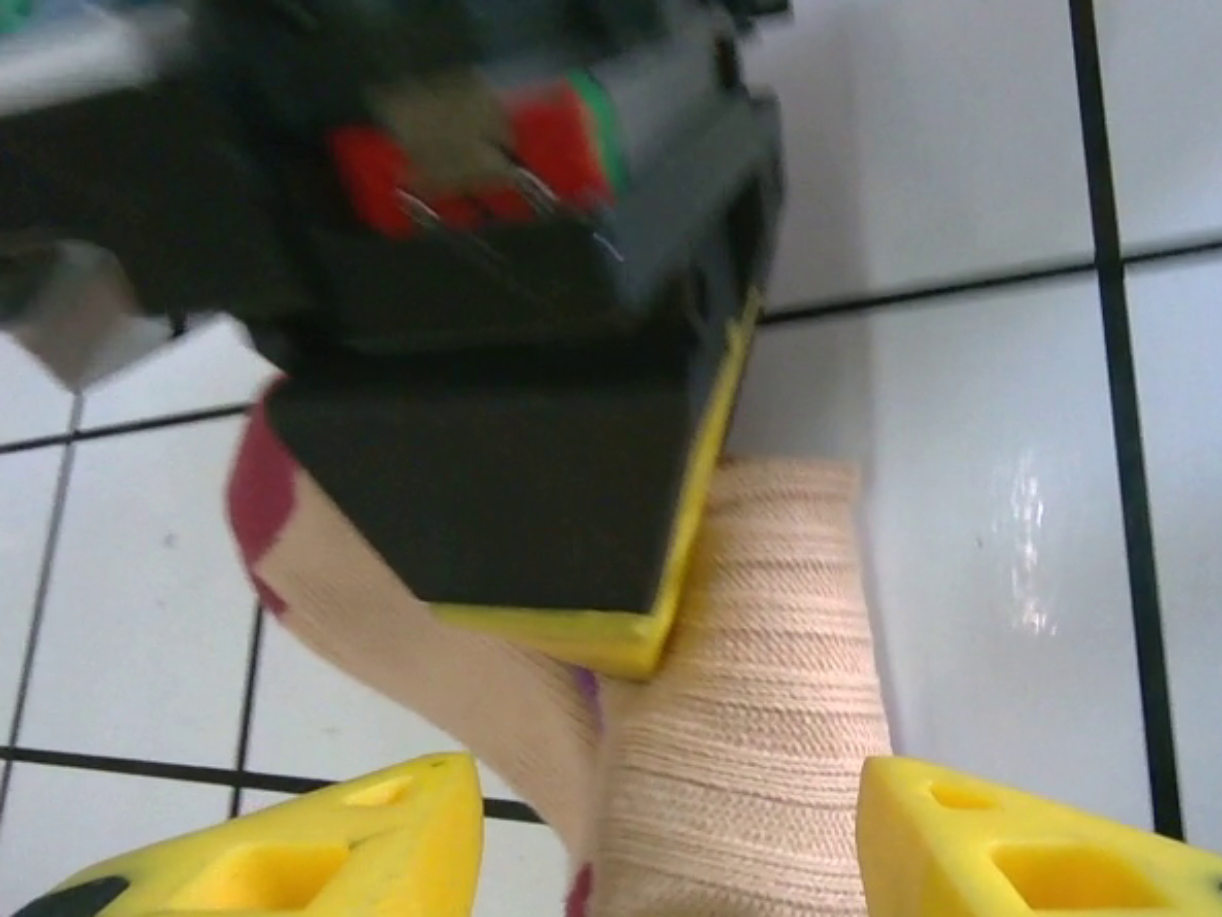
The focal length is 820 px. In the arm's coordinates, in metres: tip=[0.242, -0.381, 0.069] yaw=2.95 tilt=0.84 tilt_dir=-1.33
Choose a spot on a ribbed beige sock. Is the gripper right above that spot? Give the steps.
Ribbed beige sock: pixel (753, 722)
Where the gripper would land: (734, 785)
Error right in the image ≈ 0.002 m
Error up in the image ≈ 0.009 m
Image right, in the arm's axes = (cos(yaw), sin(yaw)) = (cos(2.95), sin(2.95)) = (-0.982, 0.190)
Image up, in the arm's axes = (-sin(yaw), cos(yaw)) = (-0.190, -0.982)
Move = error right * image right + error up * image up = 0.002 * (-0.982, 0.190) + 0.009 * (-0.190, -0.982) = (-0.004, -0.008) m
Target = tip + move = (0.242, -0.381) + (-0.004, -0.008) = (0.238, -0.389) m
Length of the move = sqrt((-0.004)^2 + (-0.008)^2) = 0.009 m
Lined up (within 0.02 m)? 0.009 < 0.02, so yes
